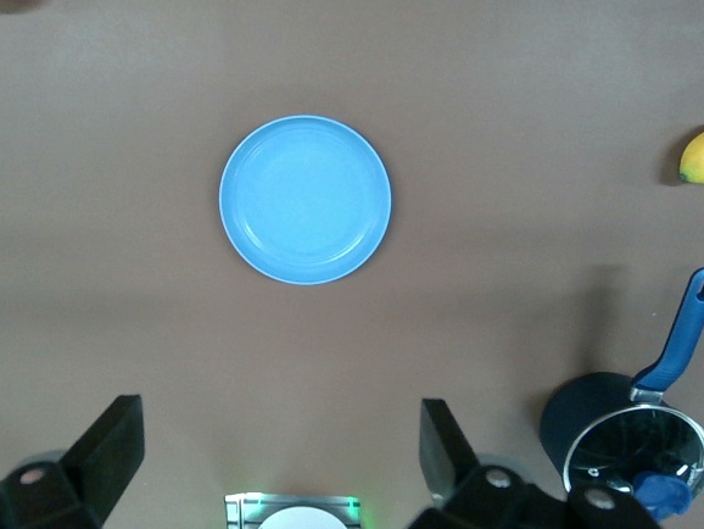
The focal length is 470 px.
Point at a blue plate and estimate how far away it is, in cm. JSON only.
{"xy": [305, 199], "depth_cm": 56.7}
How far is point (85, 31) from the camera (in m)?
0.529
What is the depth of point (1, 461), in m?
0.677
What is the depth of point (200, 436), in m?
0.659
